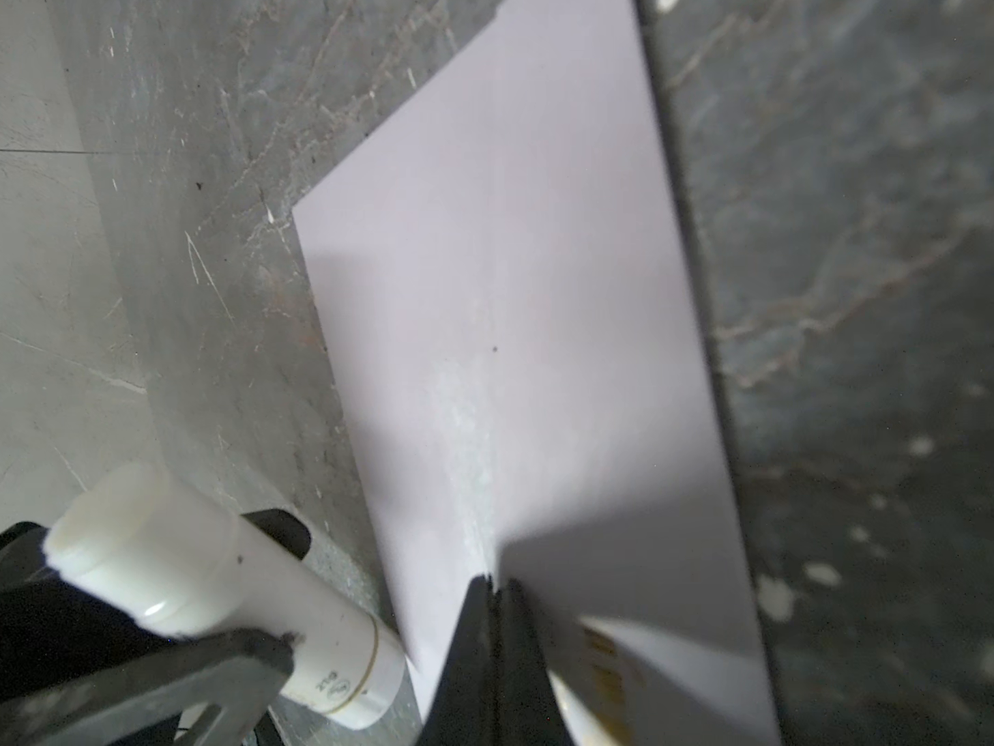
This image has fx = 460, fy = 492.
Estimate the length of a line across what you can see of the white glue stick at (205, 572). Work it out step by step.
True size ≈ 9.5 cm
Edges: (71, 504), (404, 674)
Size in pixels = √((404 − 71)² + (674 − 504)²) = 374 px
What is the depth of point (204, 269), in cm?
22.1
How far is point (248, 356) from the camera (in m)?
0.199
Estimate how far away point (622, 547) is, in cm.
7.3
